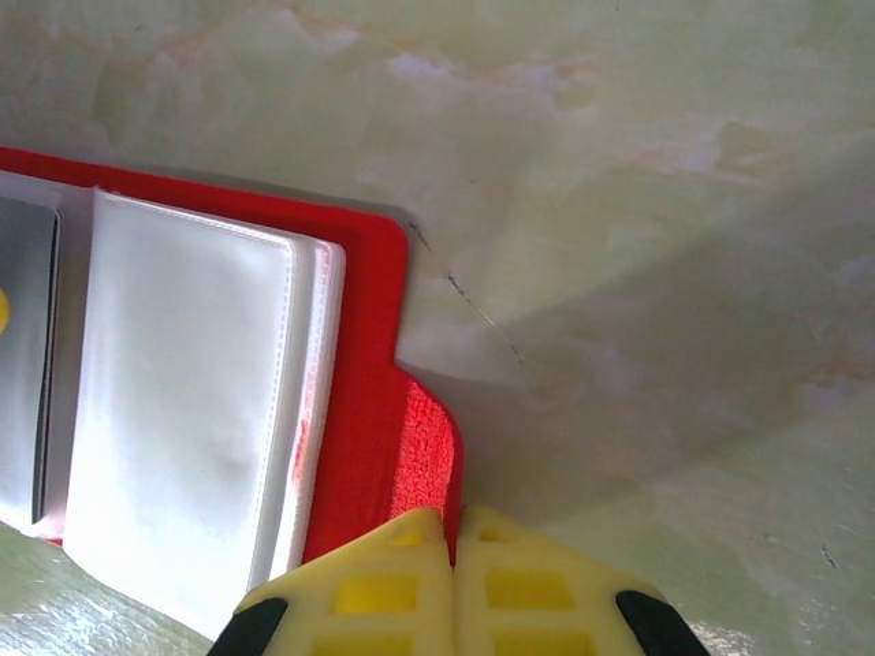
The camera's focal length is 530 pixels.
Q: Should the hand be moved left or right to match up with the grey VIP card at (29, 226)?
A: left
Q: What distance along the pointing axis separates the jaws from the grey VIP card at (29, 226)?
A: approximately 60 millimetres
